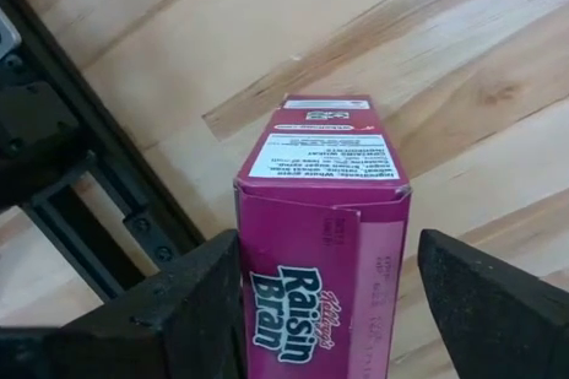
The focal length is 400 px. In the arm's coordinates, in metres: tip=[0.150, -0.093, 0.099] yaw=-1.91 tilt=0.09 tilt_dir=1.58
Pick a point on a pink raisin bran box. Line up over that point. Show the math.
Pink raisin bran box: at (323, 215)
Going straight down, the gripper lands at: (332, 245)
Gap right in the picture ≈ -0.003 m
Gap up in the picture ≈ 0.017 m
Picture right, in the arm's axes = (cos(yaw), sin(yaw)) = (cos(-1.91), sin(-1.91)) = (-0.333, -0.943)
Picture up, in the arm's axes = (-sin(yaw), cos(yaw)) = (0.943, -0.333)
Move = gap right · picture right + gap up · picture up = -0.003 · (-0.333, -0.943) + 0.017 · (0.943, -0.333) = (0.017, -0.003) m
New position = tip + move = (0.150, -0.093) + (0.017, -0.003) = (0.167, -0.096) m
Length of the move = √(0.017² + (-0.003)²) = 0.017 m
Lined up before the move (within 0.02 m)? 0.017 < 0.02, so yes
